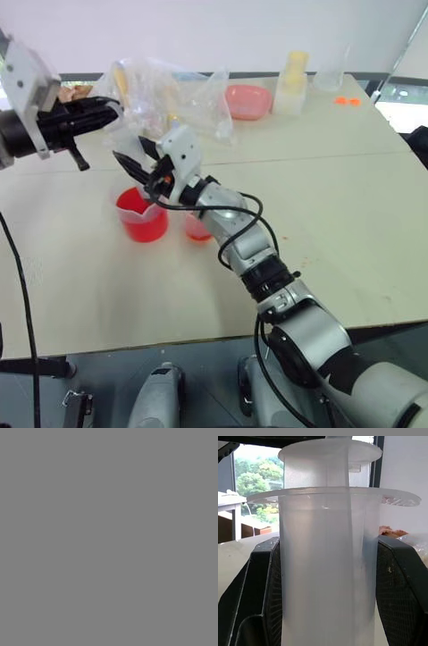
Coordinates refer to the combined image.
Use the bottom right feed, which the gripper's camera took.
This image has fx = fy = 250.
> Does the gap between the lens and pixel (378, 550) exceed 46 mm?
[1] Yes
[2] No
[1] Yes
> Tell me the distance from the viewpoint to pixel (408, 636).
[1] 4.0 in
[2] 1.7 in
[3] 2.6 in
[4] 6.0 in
[3] 2.6 in
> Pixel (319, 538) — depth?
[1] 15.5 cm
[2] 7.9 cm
[2] 7.9 cm
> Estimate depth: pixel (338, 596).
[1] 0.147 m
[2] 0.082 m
[2] 0.082 m
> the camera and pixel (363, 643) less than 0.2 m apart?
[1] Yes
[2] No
[1] Yes
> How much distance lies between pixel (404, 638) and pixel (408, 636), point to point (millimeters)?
2 mm
